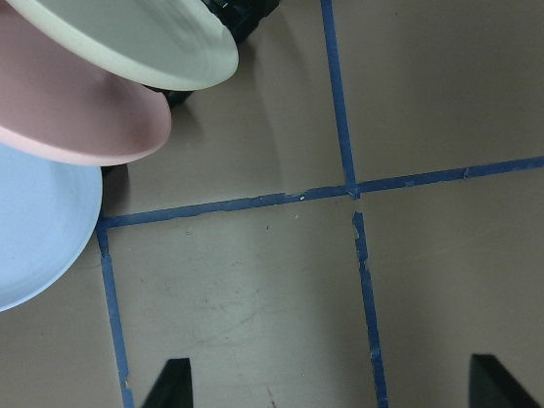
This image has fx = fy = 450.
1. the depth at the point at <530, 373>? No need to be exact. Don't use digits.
forty-two centimetres
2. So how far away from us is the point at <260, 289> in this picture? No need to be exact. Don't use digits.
forty-three centimetres
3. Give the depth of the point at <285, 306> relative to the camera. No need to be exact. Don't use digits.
forty-three centimetres
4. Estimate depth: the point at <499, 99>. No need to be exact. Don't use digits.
forty centimetres
